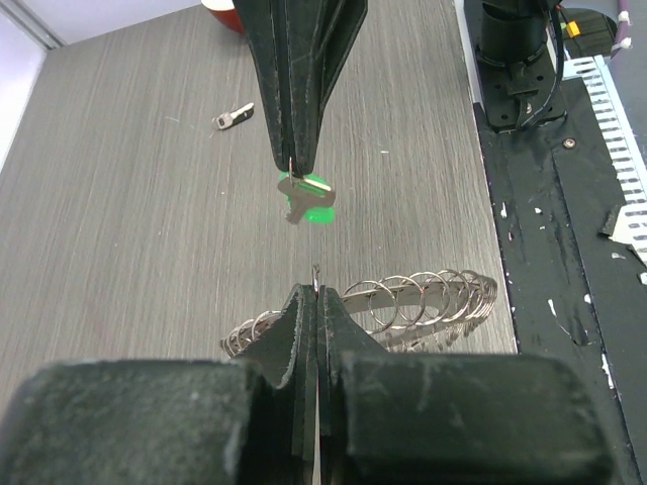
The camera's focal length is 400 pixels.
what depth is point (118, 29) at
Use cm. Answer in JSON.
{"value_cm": 68}
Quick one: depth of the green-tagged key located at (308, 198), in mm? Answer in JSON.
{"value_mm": 159}
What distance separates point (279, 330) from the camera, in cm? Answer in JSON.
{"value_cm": 10}
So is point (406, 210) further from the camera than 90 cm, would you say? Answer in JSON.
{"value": false}
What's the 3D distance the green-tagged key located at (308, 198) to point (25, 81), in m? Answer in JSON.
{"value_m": 0.82}
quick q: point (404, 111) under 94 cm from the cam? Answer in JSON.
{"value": true}
